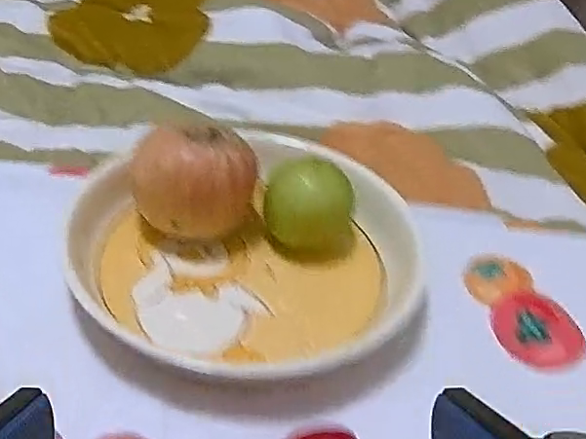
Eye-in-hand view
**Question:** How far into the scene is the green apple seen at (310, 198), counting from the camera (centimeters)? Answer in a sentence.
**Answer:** Looking through the camera, the green apple seen at (310, 198) is about 39.6 centimeters away.

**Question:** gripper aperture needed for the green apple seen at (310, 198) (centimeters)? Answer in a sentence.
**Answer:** The real-world width of the green apple seen at (310, 198) is close to 5.0 centimeters.

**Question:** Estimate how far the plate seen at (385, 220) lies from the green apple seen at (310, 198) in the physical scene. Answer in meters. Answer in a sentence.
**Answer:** The green apple seen at (310, 198) and the plate seen at (385, 220) are 0.055 meters apart.

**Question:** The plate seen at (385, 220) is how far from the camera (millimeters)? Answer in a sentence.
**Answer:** Along the camera's viewing axis, the plate seen at (385, 220) is 422 millimeters out.

